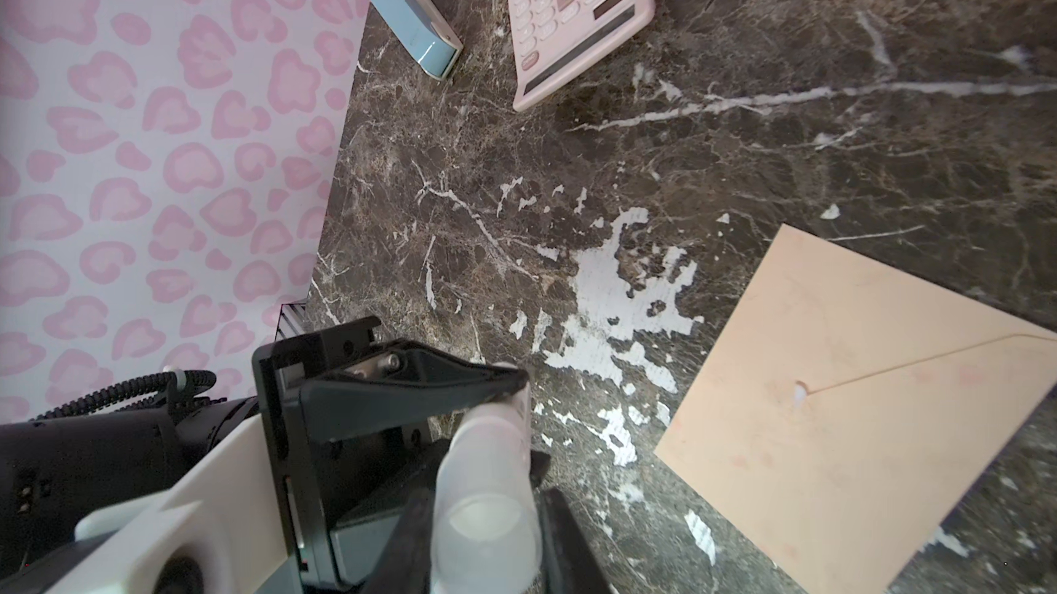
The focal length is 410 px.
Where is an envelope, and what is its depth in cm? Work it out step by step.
Location: (866, 387)
Endpoints: (738, 528), (935, 285)
Size in the image = sqrt((935 - 738)^2 + (528 - 285)^2) = 313 px
Real size ≈ 16.0 cm
Distance from the camera = focal length * real size / size in the image = 410 * 16.0 / 313 = 21.0 cm
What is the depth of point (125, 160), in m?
0.54
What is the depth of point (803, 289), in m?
0.23
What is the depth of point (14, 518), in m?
0.14
